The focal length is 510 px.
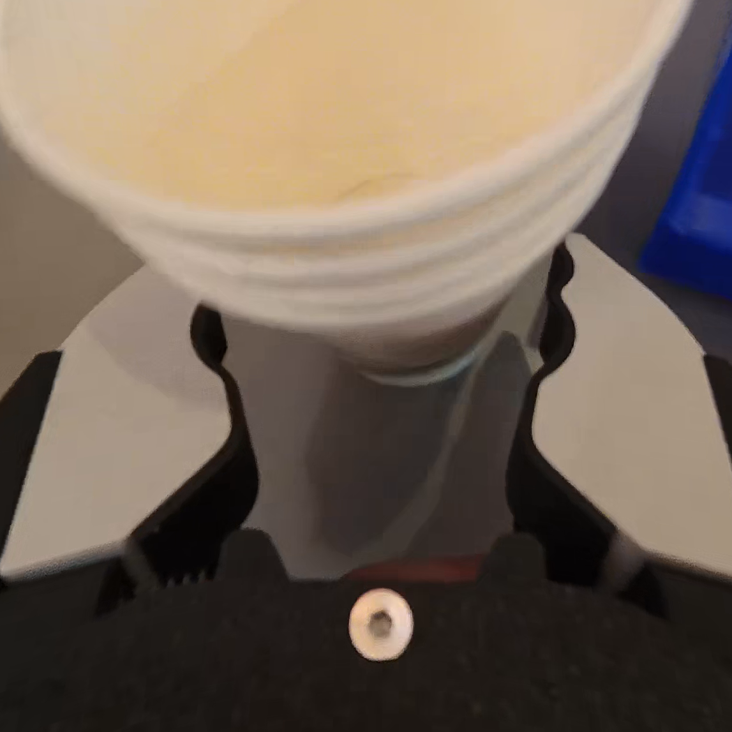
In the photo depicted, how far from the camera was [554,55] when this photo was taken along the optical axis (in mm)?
81

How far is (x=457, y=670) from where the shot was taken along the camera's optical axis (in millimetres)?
52

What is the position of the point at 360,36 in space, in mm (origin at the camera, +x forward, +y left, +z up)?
(98, 1, 70)

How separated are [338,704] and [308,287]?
0.038 meters

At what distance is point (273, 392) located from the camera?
0.184 metres

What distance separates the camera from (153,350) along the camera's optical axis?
89mm

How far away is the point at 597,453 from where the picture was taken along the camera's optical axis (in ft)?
0.238

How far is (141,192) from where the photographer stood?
0.049 meters

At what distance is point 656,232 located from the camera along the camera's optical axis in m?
0.127

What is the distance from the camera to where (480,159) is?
0.105m

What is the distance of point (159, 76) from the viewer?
0.086 meters

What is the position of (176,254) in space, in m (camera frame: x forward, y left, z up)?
(0.057, 0.021, 0.013)

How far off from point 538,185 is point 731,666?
0.166 feet

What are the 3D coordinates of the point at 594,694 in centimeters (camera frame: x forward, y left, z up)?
(5.0, -2.0, -2.8)
